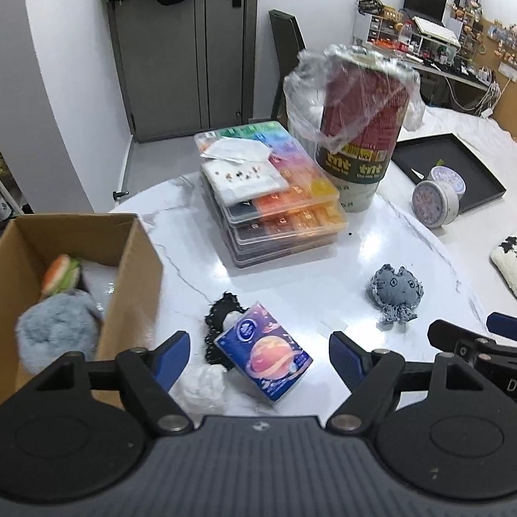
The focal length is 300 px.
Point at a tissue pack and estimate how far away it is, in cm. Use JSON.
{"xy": [259, 347], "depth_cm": 24.2}
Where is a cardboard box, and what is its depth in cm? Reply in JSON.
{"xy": [25, 266], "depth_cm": 24.8}
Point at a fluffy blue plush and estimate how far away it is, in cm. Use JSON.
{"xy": [63, 323], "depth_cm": 19.9}
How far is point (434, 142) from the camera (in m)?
0.975
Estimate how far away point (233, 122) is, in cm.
177.3
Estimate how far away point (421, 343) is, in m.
0.281
